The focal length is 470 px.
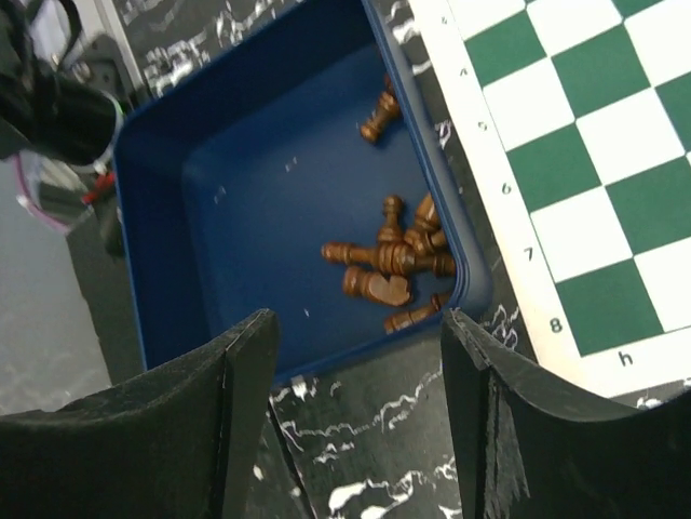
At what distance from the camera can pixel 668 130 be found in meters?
0.207

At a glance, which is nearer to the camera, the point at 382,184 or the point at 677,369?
the point at 677,369

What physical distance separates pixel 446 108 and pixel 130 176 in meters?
0.201

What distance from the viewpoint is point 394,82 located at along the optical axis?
0.215 metres

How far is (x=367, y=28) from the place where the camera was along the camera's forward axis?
0.914 ft

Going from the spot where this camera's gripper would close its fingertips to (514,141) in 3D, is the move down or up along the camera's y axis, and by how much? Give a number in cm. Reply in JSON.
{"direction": "up", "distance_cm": 8.2}

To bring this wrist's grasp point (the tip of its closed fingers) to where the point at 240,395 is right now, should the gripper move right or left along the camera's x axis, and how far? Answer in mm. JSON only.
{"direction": "left", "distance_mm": 28}

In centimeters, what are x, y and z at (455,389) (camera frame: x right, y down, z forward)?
(2.8, 3.3, 11.7)

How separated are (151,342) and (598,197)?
24.8cm

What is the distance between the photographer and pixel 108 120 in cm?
36.5

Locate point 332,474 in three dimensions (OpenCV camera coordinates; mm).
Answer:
(-7, 121, 264)

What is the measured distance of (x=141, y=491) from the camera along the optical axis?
6.6cm

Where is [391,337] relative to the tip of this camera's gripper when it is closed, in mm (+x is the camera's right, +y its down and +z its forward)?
(17, 15, 53)

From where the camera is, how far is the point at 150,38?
0.398m

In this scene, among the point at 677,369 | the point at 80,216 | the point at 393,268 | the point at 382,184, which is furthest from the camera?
the point at 80,216

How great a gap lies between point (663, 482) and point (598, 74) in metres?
0.241

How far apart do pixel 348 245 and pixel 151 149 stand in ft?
0.520

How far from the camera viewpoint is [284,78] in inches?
11.93

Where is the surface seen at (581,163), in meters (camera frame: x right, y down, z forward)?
(0.117, -0.047, 0.224)

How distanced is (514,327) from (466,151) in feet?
0.319

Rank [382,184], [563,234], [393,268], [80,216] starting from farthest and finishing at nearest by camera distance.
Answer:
[80,216]
[382,184]
[393,268]
[563,234]

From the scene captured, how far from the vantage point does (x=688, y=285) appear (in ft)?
0.639

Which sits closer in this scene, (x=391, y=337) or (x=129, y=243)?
(x=391, y=337)

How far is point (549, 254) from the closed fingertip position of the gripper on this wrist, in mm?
125

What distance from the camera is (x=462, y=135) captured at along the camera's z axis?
254 millimetres

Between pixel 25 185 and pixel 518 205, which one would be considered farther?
pixel 25 185

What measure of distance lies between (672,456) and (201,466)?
76 mm
